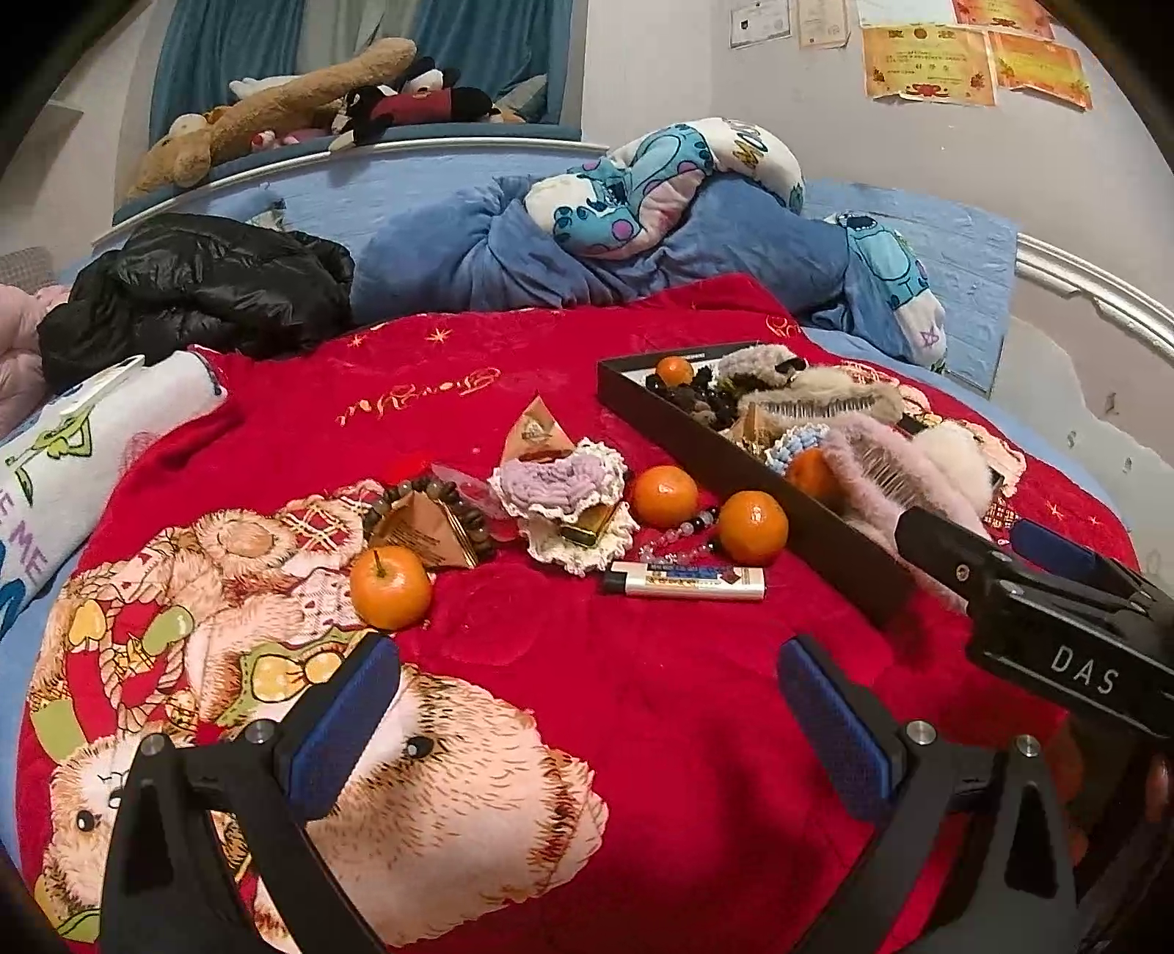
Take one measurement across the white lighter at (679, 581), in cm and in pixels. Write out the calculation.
Actual size ~ 8.0 cm
Edge pixels: (601, 578), (766, 585)
Apparent size = sqrt((766 - 601)**2 + (585 - 578)**2) = 165 px
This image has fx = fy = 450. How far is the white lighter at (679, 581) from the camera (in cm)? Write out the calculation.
Depth = focal length * actual size / apparent size = 450 * 8.0 / 165 = 21.8 cm
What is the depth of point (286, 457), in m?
0.31
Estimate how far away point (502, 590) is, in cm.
21.6
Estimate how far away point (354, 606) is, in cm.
18.8
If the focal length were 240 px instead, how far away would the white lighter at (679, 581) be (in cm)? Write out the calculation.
Depth = focal length * actual size / apparent size = 240 * 8.0 / 165 = 11.6 cm
